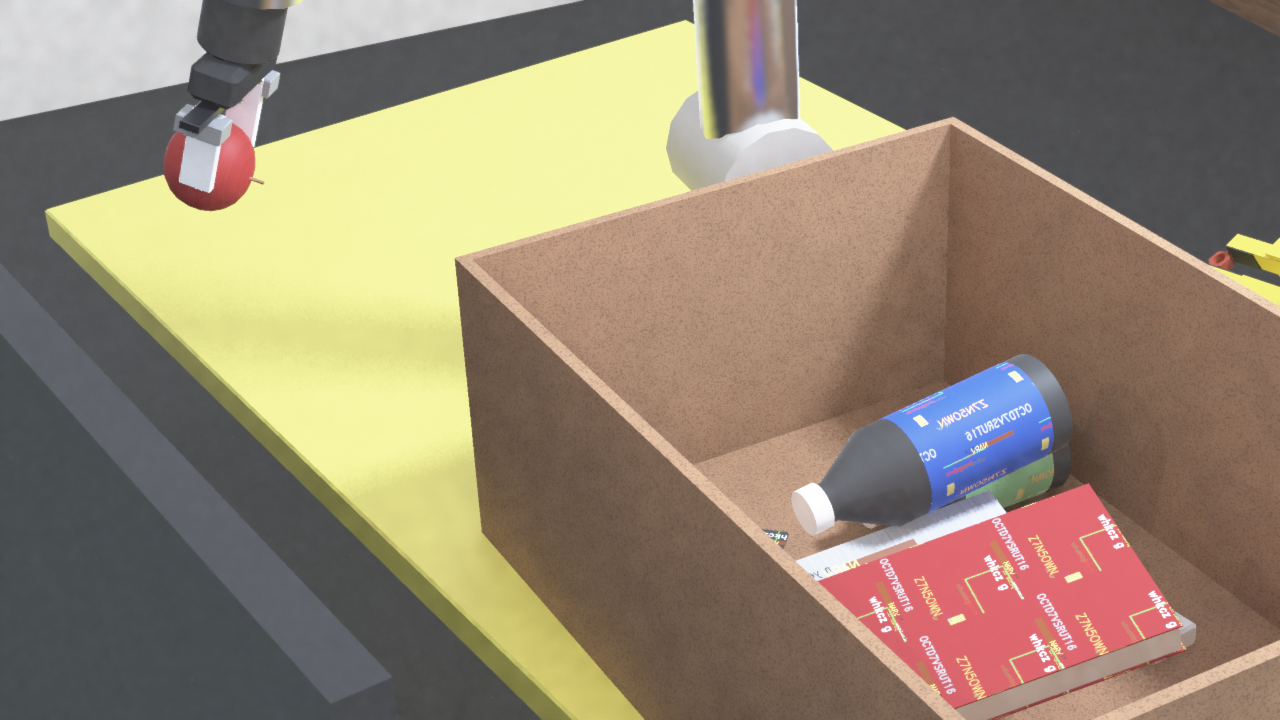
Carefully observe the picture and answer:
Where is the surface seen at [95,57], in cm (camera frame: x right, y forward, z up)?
(-109.7, 447.2, 61.0)

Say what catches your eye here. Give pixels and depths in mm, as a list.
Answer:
- nut [1222, 260]: 1644 mm

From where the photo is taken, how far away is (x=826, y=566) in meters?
1.374

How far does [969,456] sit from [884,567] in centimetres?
10.6

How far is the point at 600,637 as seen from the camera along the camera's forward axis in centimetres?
141.8

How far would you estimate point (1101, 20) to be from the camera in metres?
4.638

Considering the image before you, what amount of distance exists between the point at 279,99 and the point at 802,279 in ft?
9.941

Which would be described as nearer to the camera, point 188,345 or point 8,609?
point 8,609

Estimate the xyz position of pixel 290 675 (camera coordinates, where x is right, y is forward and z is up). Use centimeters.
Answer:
(-10.3, 65.3, -9.3)

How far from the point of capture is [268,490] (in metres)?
3.234

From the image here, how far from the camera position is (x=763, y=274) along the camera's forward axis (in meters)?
1.586

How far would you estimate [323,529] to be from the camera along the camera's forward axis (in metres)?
3.140

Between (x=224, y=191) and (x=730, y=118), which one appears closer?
(x=224, y=191)

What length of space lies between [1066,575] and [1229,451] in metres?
0.204

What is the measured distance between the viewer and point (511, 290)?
1.487 m

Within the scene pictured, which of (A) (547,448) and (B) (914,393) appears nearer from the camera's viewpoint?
(A) (547,448)

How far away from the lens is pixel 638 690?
1.383m

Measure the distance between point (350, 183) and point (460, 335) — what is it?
1.061ft
